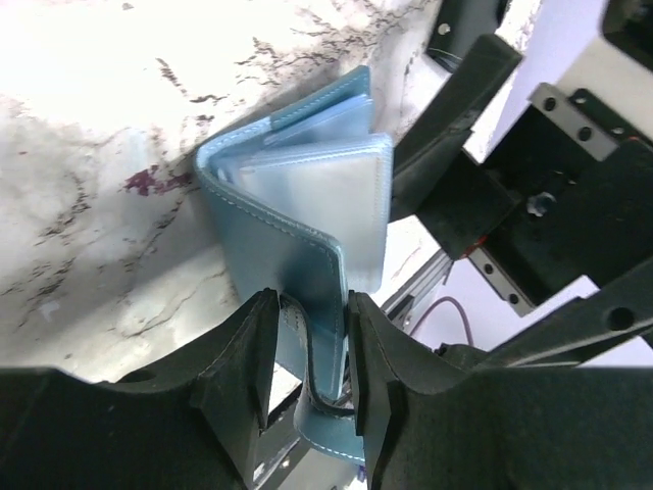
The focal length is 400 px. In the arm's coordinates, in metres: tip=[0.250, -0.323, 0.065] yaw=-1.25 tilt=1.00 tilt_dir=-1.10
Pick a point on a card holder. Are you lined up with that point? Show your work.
Card holder: pixel (296, 181)
Going straight down, the gripper lands at: (260, 274)
Gap right in the picture ≈ 0.021 m
Gap up in the picture ≈ 0.033 m
Picture right, in the arm's axes = (cos(yaw), sin(yaw)) = (cos(-1.25), sin(-1.25)) = (0.315, -0.949)
Picture up, in the arm's axes = (-sin(yaw), cos(yaw)) = (0.949, 0.315)
Move = gap right × picture right + gap up × picture up = 0.021 × (0.315, -0.949) + 0.033 × (0.949, 0.315) = (0.038, -0.010) m
Goal = tip + move = (0.250, -0.323) + (0.038, -0.010) = (0.288, -0.333) m
Length of the move = √(0.038² + (-0.010)²) = 0.039 m
Lined up (within 0.02 m)? 0.039 ≥ 0.02, so no
